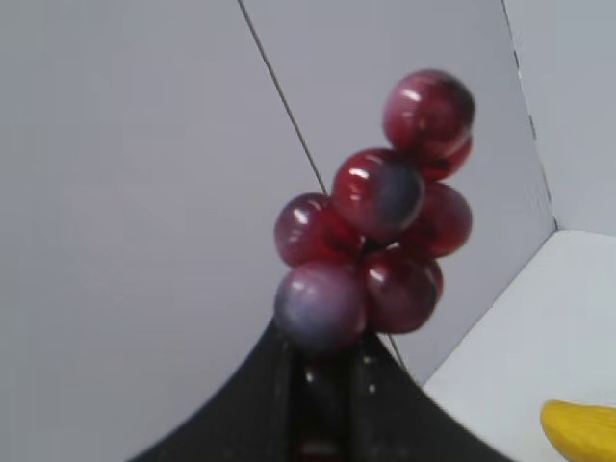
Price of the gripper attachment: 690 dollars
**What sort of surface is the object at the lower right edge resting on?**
A plain white surface

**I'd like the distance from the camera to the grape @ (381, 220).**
About 0.103 m from the camera.

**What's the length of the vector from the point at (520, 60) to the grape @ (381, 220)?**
~0.656 m

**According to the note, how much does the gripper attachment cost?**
The gripper attachment costs 690 dollars.

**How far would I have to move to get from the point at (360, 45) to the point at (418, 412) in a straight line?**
Around 0.480 m.

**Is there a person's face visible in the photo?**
No, there isn't.

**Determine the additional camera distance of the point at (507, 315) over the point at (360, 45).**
Roughly 0.187 m.

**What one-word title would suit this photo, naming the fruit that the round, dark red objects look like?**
Grapes

